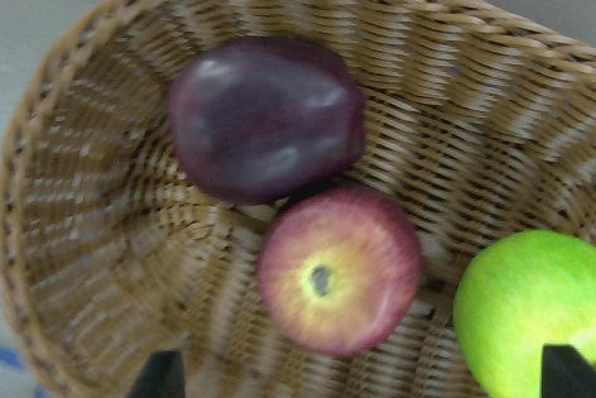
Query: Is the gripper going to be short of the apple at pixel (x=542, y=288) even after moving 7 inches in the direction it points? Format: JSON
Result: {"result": false}
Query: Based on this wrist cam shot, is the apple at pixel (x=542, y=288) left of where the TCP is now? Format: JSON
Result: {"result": false}
